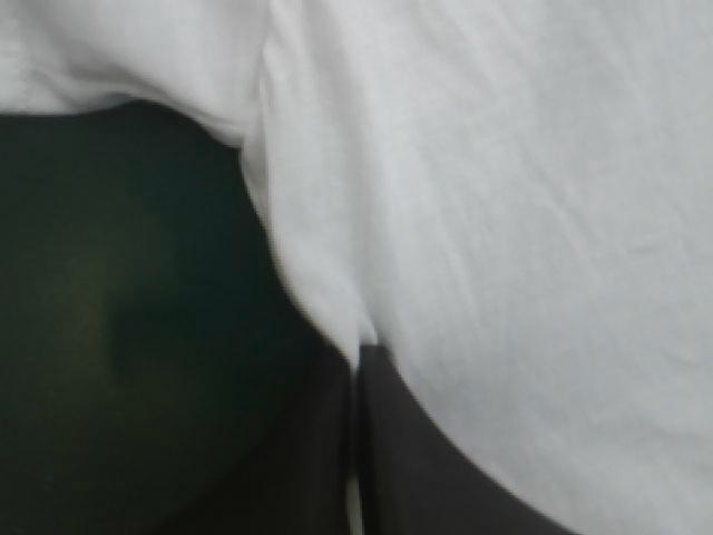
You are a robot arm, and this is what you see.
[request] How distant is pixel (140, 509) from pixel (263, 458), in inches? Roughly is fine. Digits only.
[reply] 3
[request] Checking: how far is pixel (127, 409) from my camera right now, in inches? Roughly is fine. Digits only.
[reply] 5
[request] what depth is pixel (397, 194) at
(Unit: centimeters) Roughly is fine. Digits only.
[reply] 12
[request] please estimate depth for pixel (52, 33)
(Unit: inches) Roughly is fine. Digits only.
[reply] 4
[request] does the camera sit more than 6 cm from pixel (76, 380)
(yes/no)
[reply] Yes.
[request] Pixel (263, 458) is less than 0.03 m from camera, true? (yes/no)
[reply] No.
